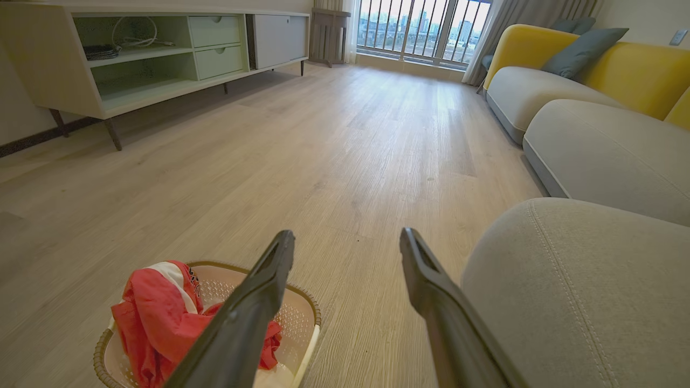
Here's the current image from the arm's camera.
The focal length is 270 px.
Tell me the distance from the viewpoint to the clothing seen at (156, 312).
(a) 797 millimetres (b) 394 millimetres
(b)
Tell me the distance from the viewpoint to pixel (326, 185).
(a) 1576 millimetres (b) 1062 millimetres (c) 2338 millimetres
(b)
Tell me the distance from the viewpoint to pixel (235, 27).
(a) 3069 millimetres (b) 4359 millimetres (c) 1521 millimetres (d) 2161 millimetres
(c)
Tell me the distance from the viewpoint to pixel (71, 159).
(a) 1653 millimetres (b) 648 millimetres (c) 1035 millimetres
(c)
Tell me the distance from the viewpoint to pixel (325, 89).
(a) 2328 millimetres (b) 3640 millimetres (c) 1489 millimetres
(a)
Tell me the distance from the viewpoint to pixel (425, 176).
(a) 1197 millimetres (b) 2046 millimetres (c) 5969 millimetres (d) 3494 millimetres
(a)
